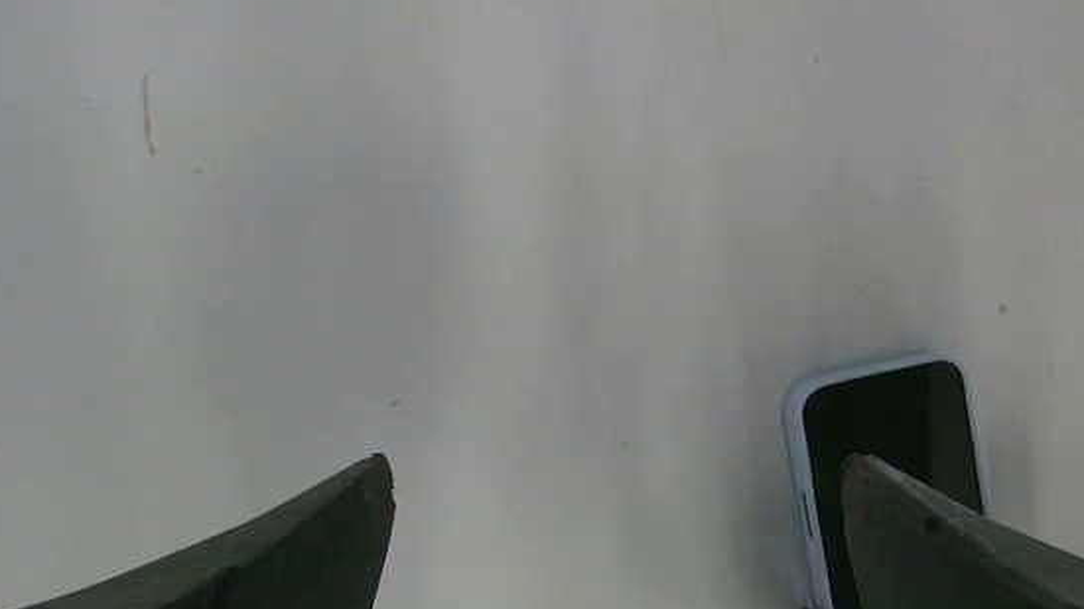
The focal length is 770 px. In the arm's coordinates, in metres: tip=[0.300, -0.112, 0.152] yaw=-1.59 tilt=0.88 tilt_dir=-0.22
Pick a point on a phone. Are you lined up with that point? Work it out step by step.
Phone: at (899, 412)
Where the gripper would land if it went straight down: (528, 423)
Gap right in the image ≈ 0.157 m
Gap up in the image ≈ 0.001 m
Image right, in the arm's axes = (cos(yaw), sin(yaw)) = (cos(-1.59), sin(-1.59)) = (-0.019, -1.000)
Image up, in the arm's axes = (-sin(yaw), cos(yaw)) = (1.000, -0.019)
Move = gap right · image right + gap up · image up = 0.157 · (-0.019, -1.000) + 0.001 · (1.000, -0.019) = (-0.002, -0.157) m
Goal = tip + move = (0.300, -0.112) + (-0.002, -0.157) = (0.298, -0.269) m
Distance to move = √((-0.002)² + (-0.157)²) = 0.157 m
Lined up (within 0.02 m)? 0.157 ≥ 0.02, so no
